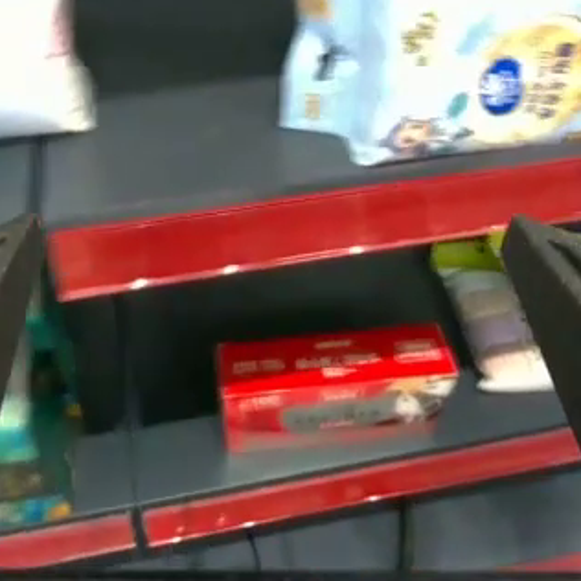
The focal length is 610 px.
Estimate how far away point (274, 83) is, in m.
0.43
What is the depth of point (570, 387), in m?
0.10
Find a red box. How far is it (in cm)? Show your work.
Pixel: (344, 387)
Endpoints: (221, 398), (456, 376)
Apparent span = √((456 − 221)² + (398 − 376)²) = 236 px
Physical span ≈ 23.5 cm
Distance = focal length × physical span ÷ apparent span = 610 × 23.5 ÷ 236 = 60.7 cm
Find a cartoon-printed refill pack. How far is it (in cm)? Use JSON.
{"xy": [478, 46], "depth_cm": 31.7}
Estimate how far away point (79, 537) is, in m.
0.61
